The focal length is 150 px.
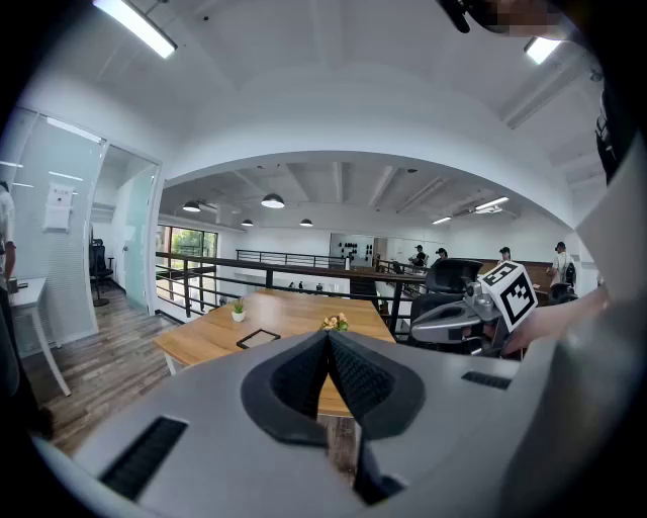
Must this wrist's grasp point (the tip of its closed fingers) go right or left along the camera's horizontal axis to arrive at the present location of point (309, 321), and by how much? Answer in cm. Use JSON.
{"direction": "left", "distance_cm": 8.9}

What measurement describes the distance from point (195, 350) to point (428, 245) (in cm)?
715.7

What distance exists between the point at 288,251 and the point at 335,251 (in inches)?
79.71

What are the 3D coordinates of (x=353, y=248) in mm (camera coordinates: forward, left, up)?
(6459, -1241, 347)

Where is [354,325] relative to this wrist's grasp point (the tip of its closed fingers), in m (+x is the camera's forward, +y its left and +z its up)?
(0.685, -0.158, -0.330)

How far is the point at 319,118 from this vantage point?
1314 mm

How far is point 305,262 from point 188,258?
5024 millimetres

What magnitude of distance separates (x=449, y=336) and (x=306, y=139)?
1803mm

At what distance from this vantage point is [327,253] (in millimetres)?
6422

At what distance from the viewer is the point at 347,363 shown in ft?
0.265

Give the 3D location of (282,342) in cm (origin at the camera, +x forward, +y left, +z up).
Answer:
(8.7, 2.6, -5.4)

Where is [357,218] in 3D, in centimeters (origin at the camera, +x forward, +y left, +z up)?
(608.5, -135.5, 158.5)

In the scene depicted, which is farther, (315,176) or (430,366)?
(315,176)

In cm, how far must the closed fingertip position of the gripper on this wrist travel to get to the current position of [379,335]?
73.2

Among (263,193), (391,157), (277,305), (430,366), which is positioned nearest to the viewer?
(430,366)

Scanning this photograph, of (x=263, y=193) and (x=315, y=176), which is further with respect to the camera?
(x=263, y=193)

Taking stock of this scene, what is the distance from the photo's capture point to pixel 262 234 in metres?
6.619

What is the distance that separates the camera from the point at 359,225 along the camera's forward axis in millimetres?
6089

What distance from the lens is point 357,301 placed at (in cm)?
120.3

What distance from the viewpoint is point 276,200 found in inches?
119.06

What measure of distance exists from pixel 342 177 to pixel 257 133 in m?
3.168

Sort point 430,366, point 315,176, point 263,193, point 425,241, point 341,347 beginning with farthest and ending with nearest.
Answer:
1. point 425,241
2. point 263,193
3. point 315,176
4. point 341,347
5. point 430,366

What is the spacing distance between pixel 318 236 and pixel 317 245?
1.282 feet

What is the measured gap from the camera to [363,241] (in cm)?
641.3

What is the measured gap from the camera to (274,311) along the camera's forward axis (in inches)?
34.85

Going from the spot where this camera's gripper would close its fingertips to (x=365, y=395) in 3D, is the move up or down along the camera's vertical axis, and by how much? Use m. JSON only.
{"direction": "down", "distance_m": 0.022}

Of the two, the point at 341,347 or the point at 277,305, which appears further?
the point at 277,305
